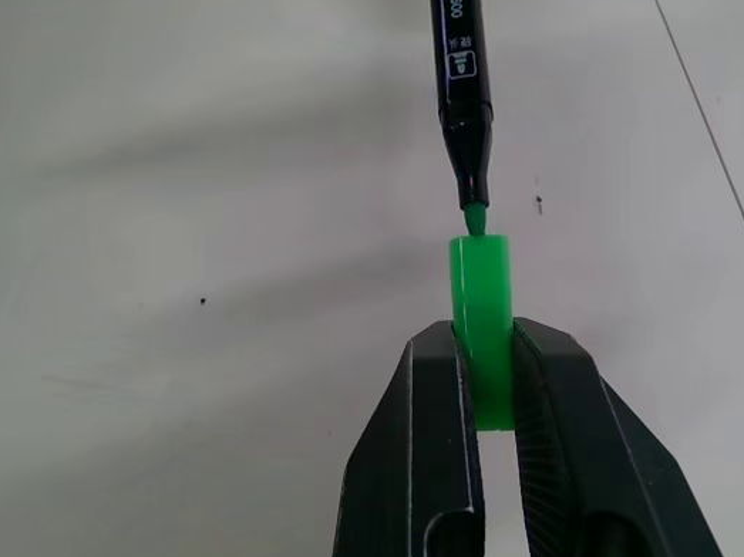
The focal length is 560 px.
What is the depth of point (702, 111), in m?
0.24
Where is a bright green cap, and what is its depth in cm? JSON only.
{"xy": [480, 259], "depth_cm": 9.7}
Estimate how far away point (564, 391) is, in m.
0.07
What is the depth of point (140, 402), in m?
0.15
